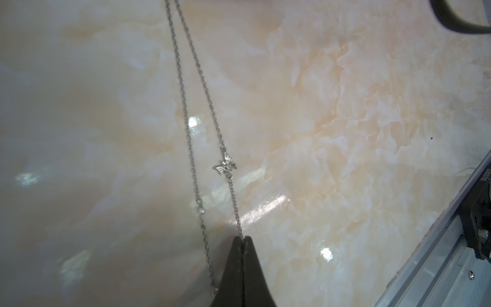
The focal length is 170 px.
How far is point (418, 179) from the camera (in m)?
0.186
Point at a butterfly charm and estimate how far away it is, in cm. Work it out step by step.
Pixel: (229, 165)
Edges: (219, 173), (231, 159)
Span in pixels = sqrt((231 - 219)^2 + (173 - 159)^2) = 18 px
Actual span ≈ 1.0 cm
Distance = focal length * actual span / span in pixels = 170 * 1.0 / 18 = 9.4 cm
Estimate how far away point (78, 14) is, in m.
0.077
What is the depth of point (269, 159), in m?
0.112
